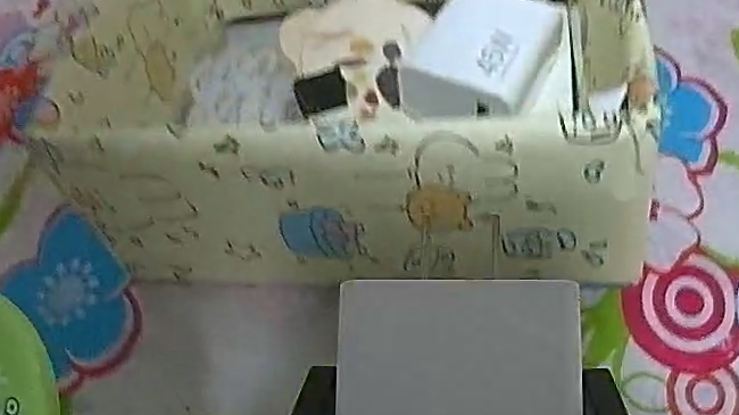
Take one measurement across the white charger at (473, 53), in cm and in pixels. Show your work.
True size: about 4.8 cm
Edges: (431, 26), (533, 91)
Size in pixels = sqrt((533 - 431)^2 + (91 - 26)^2) = 121 px
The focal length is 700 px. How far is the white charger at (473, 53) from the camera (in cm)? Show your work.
Depth = focal length * true size / size in pixels = 700 * 4.8 / 121 = 27.8 cm
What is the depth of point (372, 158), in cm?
19.2
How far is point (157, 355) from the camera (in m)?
0.261
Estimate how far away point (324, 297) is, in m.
0.272
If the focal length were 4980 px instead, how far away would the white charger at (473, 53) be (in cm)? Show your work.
Depth = focal length * true size / size in pixels = 4980 * 4.8 / 121 = 197.6 cm
